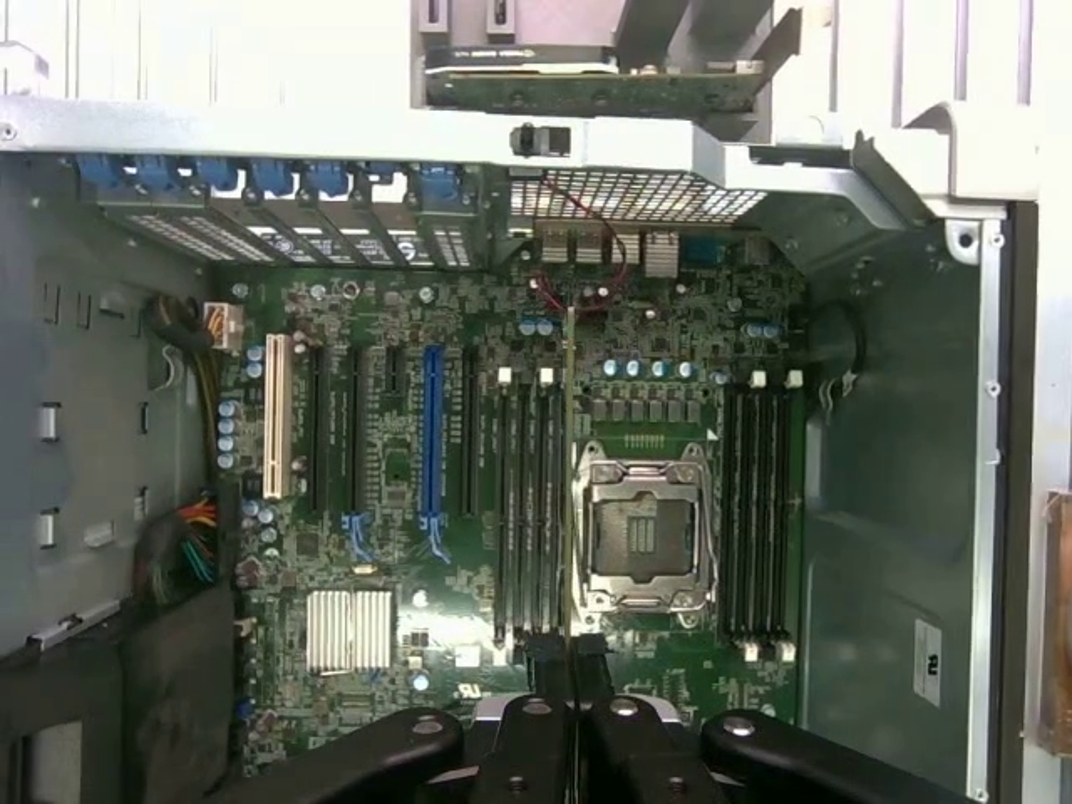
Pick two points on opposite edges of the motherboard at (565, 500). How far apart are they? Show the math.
Real size ≈ 30.7 cm
Endpoints: (243, 520), (800, 486)
Size in pixels = √((800 - 243)² + (520 - 486)²) = 558 px
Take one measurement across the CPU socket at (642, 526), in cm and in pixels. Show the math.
Real size ≈ 8.4 cm
Endpoints: (642, 459), (644, 611)
Size in pixels = √((644 - 642)² + (611 - 459)²) = 152 px
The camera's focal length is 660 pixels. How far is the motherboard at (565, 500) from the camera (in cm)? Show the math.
Distance = focal length · real size / size in pixels = 660 · 30.7 / 558 = 36.3 cm
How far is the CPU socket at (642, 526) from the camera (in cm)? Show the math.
Distance = focal length · real size / size in pixels = 660 · 8.4 / 152 = 36.5 cm
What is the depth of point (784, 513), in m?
0.367
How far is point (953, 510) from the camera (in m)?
0.248
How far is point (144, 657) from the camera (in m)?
0.256
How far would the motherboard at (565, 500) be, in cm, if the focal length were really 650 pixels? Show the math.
Distance = focal length · real size / size in pixels = 650 · 30.7 / 558 = 35.8 cm
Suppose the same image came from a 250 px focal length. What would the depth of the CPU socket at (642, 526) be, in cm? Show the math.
Distance = focal length · real size / size in pixels = 250 · 8.4 / 152 = 13.8 cm
